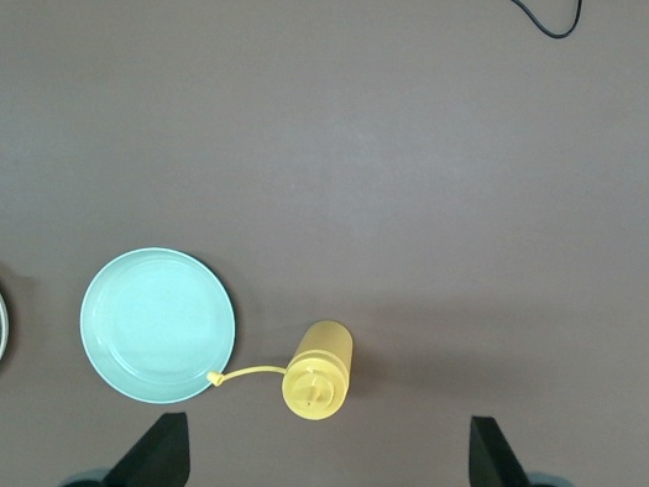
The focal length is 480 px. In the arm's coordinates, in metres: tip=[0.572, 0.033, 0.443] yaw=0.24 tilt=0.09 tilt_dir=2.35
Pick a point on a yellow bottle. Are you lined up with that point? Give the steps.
Yellow bottle: pixel (319, 368)
Where the gripper would land: (369, 286)
Offset right in the picture ≈ -0.043 m
Offset up in the picture ≈ -0.061 m
Picture right, in the arm's axes = (cos(yaw), sin(yaw)) = (cos(0.24), sin(0.24)) = (0.971, 0.238)
Picture up, in the arm's axes = (-sin(yaw), cos(yaw)) = (-0.238, 0.971)
Move = offset right * picture right + offset up * picture up = -0.043 * (0.971, 0.238) + (-0.061) * (-0.238, 0.971) = (-0.027, -0.069) m
Target = tip + move = (0.572, 0.033) + (-0.027, -0.069) = (0.545, -0.036) m
Distance to move = sqrt((-0.027)^2 + (-0.069)^2) = 0.074 m
Lined up (within 0.02 m)? 0.074 >= 0.02, so no
